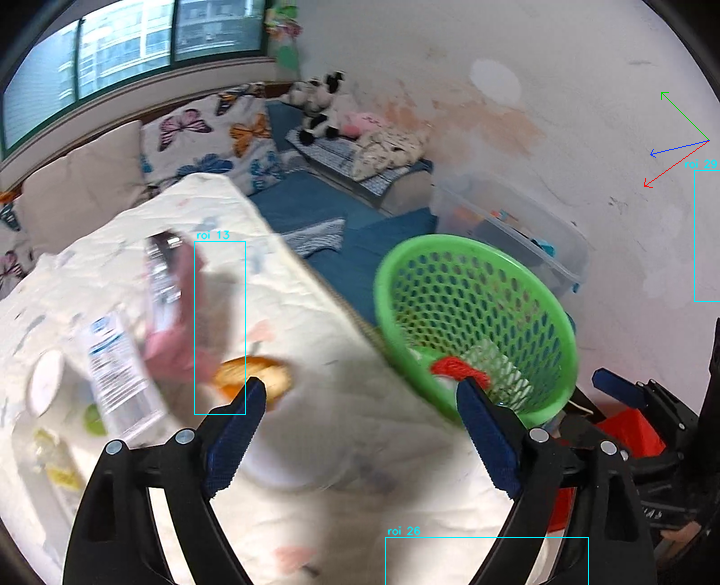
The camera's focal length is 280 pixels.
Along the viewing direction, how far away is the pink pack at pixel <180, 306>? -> 14.7 centimeters
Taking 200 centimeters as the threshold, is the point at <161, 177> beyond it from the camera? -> Nope
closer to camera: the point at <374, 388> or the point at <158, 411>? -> The point at <158, 411>
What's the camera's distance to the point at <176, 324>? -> 14.1 centimeters
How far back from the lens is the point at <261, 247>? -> 30.0 centimeters
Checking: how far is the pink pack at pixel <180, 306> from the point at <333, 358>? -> 12.4 centimeters
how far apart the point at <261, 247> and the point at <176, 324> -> 17.7 centimeters
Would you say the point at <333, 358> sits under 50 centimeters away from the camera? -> Yep
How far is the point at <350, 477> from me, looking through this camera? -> 16.1 centimeters
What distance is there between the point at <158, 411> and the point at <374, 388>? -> 15.4 centimeters
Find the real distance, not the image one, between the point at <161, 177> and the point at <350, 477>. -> 108.9 centimeters
